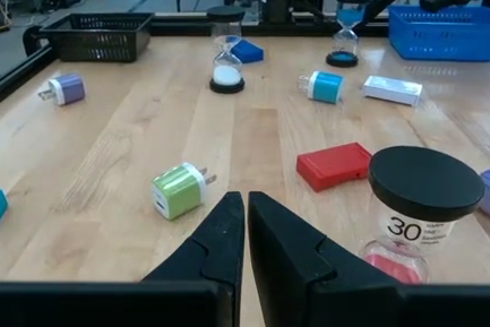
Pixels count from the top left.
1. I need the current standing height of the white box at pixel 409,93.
It stands 17 mm high.
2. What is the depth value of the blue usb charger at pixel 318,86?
The depth is 427 mm.
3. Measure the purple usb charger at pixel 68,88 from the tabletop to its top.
I'd say 31 mm.
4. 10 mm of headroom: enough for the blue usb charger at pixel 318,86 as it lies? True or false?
false
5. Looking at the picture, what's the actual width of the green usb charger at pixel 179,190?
Looks like 43 mm.
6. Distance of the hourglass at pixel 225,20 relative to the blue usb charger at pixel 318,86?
Roughly 133 mm in a straight line.
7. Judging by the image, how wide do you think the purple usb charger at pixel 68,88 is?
35 mm, roughly.
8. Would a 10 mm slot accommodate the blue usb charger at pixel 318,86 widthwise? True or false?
false
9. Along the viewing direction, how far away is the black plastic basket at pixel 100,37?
It's about 548 mm away.
